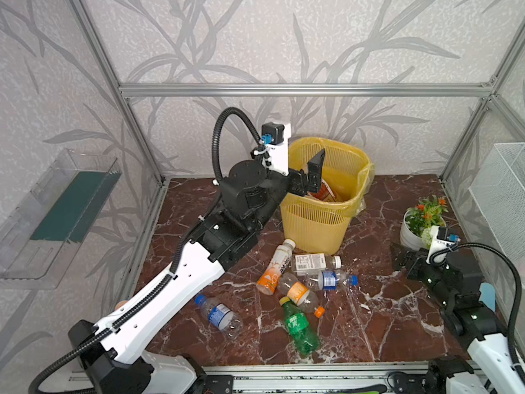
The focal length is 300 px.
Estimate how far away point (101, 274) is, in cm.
91.1
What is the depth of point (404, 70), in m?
0.943
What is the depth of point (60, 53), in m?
0.744
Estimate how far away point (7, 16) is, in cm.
60.3
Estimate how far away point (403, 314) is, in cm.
87.5
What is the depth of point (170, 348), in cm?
81.5
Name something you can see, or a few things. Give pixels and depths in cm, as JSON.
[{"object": "orange white milk tea bottle", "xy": [266, 284], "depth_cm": 87.7}, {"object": "green soda bottle", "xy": [307, 344], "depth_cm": 77.3}]
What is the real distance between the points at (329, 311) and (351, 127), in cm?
64.6
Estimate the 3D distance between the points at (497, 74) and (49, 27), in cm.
123.1
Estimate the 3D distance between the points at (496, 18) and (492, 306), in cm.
81.6
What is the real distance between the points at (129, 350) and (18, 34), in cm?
70.2
